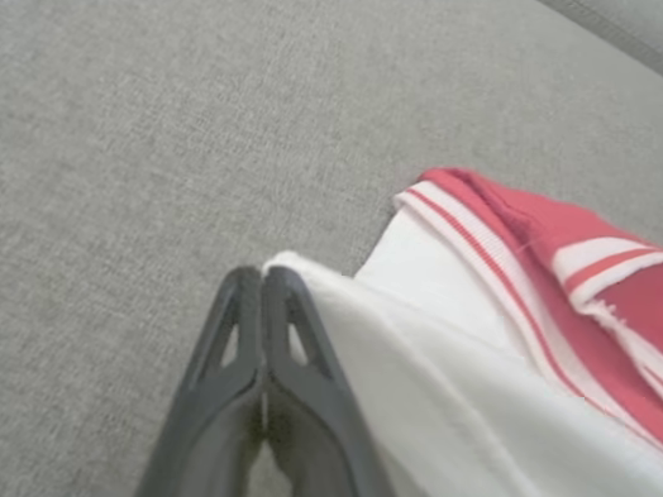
Along the viewing direction, how far away is the point at 130,49? Answer in centimetres. Tell me briefly.
Answer:
Around 18.5 centimeters.
Estimate how far from the lens the point at 597,127 is. Answer in centimetres. Tell me briefly.
Answer:
It's about 29.1 centimeters away.
Tell me: the point at 85,100 or the point at 626,196, which is nearer the camera? Tell me briefly.
Answer:
The point at 85,100 is closer to the camera.
Now find how far the point at 130,49 is from the point at 626,196. Answer in centimetres. Tell me briefly.
Answer:
Close to 20.1 centimeters.
